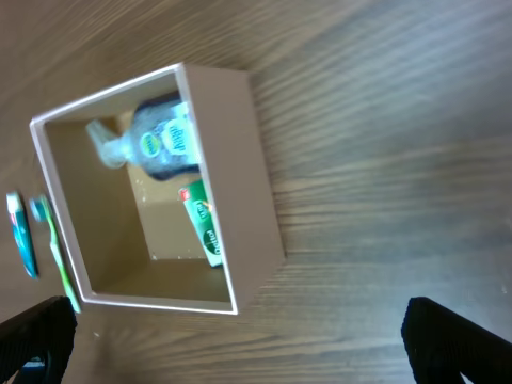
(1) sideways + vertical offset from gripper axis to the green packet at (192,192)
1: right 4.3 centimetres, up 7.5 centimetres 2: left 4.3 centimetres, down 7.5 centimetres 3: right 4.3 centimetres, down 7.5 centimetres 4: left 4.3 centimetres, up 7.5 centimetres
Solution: 2
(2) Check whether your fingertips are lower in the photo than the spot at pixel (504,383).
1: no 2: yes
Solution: 1
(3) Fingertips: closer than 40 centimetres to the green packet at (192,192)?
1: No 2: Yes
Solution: 2
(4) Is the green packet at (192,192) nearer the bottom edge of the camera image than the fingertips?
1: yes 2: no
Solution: 2
